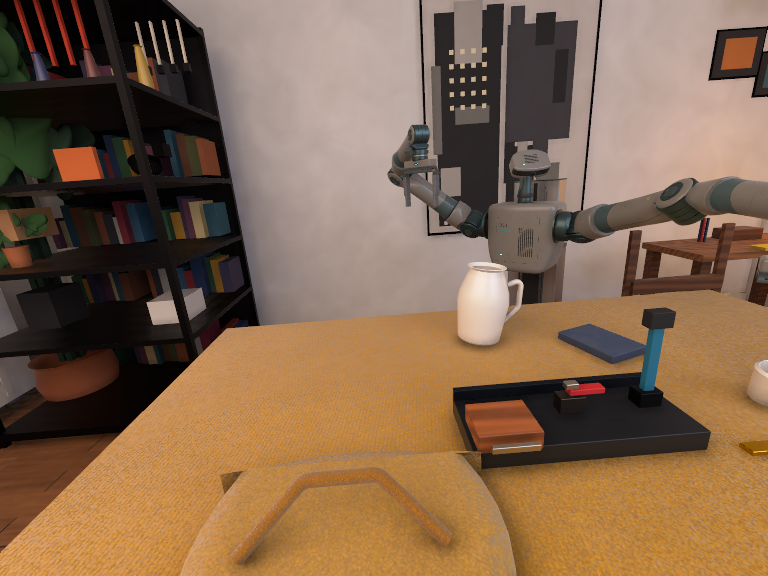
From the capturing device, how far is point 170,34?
7.010 ft

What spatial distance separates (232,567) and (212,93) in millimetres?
2659

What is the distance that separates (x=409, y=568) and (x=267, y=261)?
2738 mm

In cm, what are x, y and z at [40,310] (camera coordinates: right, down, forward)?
(-196.7, 12.9, 196.6)

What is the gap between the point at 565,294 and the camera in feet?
10.06

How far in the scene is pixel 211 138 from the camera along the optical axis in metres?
2.37

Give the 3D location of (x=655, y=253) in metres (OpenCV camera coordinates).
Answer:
(1.796, -0.228, 2.271)

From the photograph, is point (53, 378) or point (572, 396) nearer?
point (572, 396)

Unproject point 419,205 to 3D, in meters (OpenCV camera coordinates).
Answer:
(0.289, -0.673, 2.799)

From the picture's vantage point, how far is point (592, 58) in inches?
98.58

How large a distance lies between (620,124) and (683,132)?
523 mm

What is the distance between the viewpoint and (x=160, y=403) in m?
0.88

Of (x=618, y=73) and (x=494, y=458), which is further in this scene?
(x=618, y=73)

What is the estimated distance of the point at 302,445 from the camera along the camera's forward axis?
69.7cm

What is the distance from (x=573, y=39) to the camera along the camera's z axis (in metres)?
2.46

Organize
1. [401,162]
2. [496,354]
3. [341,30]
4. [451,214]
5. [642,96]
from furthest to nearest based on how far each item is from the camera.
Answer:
[642,96] > [341,30] > [451,214] > [401,162] > [496,354]

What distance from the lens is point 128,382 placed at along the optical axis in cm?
236.1

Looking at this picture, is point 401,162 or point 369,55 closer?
point 401,162

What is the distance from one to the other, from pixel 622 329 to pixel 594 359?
252 millimetres

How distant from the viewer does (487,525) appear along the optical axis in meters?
0.45

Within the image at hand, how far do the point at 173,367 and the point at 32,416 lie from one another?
751mm

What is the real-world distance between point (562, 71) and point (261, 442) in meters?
3.05

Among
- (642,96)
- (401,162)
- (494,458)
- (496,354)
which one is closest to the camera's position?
(494,458)
